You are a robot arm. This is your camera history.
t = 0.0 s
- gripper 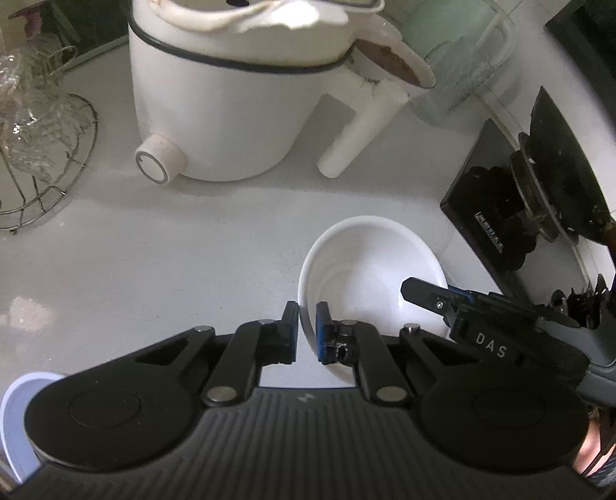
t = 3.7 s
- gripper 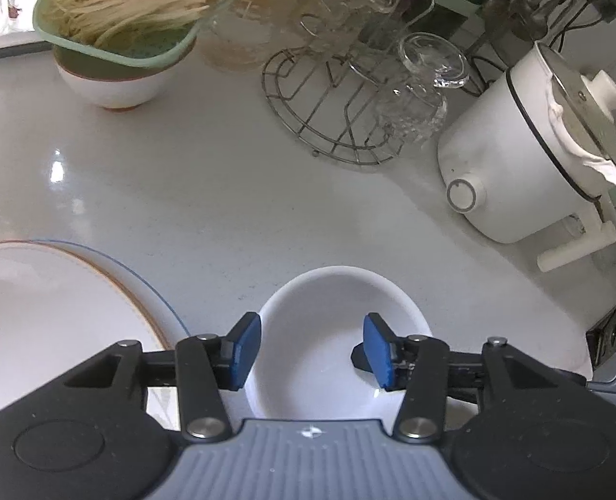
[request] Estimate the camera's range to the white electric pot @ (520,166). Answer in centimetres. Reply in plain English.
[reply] The depth of the white electric pot @ (520,166) is 29.1 cm.
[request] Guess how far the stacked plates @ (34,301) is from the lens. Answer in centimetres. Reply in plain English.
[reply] Along the camera's viewing axis, the stacked plates @ (34,301) are 17.2 cm out.
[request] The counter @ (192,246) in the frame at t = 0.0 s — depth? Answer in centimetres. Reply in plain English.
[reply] Seen from the camera, the counter @ (192,246) in the frame at t = 0.0 s lies at a depth of 22.0 cm.
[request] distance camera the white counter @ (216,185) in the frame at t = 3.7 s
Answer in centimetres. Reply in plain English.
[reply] Along the camera's viewing axis, the white counter @ (216,185) in the frame at t = 3.7 s is 27.4 cm out.
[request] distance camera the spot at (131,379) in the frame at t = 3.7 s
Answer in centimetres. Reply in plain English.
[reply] From where the picture was taken, the spot at (131,379) in the frame at t = 3.7 s is about 7.7 cm away.
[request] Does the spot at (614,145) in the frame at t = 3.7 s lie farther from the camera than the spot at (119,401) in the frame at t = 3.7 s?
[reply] yes
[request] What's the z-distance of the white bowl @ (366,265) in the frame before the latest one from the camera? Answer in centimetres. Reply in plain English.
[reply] By my estimate, the white bowl @ (366,265) in the frame before the latest one is 20.0 cm from the camera.
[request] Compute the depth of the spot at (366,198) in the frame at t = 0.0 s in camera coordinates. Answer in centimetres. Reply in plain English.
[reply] Along the camera's viewing axis, the spot at (366,198) in the frame at t = 0.0 s is 30.8 cm out.
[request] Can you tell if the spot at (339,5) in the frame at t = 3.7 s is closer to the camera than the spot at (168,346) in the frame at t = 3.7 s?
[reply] no
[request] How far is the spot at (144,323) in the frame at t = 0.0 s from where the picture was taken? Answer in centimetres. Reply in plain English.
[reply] The spot at (144,323) in the frame at t = 0.0 s sits 18.4 cm from the camera.
